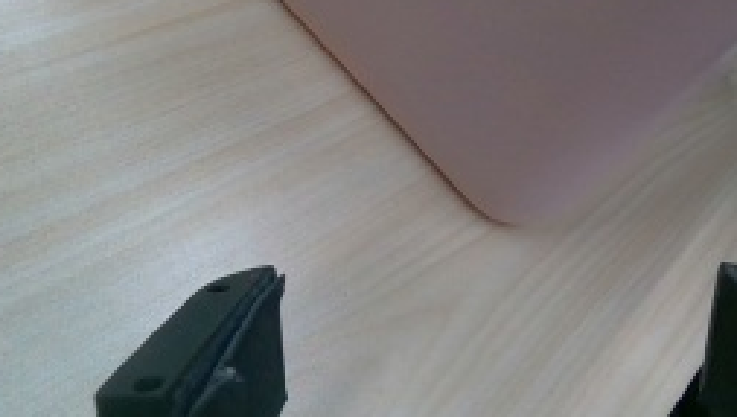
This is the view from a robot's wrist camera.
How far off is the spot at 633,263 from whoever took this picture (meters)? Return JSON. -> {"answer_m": 0.221}
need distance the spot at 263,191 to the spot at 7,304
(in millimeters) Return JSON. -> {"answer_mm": 69}
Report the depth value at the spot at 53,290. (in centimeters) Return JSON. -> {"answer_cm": 15.6}
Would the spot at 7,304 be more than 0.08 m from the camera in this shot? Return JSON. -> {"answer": true}
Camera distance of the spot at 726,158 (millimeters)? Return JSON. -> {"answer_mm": 275}
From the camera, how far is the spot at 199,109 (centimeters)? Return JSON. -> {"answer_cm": 19.6}
